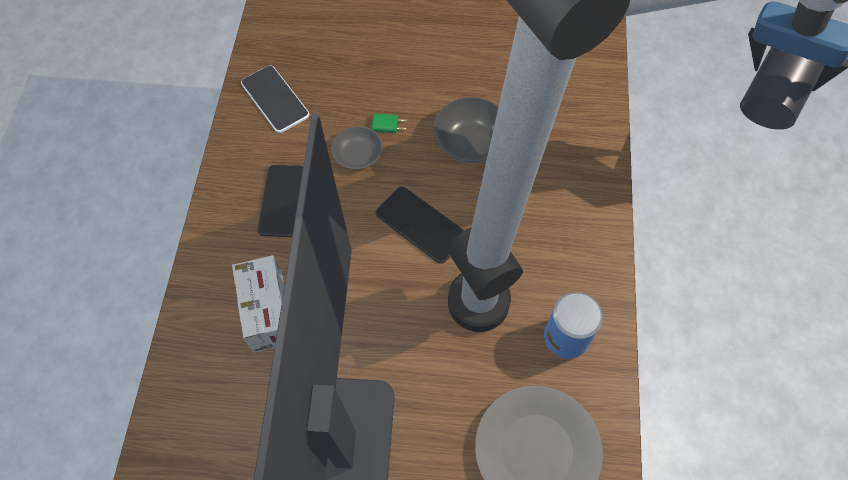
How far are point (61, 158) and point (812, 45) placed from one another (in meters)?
2.197

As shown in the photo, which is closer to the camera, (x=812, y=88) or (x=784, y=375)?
(x=812, y=88)

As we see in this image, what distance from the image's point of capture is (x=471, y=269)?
101.9 cm

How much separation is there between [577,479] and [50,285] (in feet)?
5.697

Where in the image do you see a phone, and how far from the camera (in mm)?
[419, 223], 1263 mm

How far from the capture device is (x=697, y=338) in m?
2.042

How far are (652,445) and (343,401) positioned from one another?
1.118 metres

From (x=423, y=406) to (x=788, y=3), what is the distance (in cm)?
227.2

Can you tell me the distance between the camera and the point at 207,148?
134.9 centimetres

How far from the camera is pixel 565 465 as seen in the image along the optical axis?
1081 mm

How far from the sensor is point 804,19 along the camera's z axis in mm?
918

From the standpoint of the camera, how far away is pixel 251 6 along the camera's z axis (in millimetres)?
1506

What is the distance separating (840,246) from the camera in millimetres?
2164

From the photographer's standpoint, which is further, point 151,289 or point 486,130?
point 151,289

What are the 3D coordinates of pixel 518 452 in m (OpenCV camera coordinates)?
(0.144, 0.324, 1.091)

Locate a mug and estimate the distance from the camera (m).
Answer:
(782,87), 1.041 m

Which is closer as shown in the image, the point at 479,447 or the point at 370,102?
the point at 479,447

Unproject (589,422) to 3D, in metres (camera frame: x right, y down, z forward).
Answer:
(0.252, 0.278, 1.093)

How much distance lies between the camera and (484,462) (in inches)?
42.17
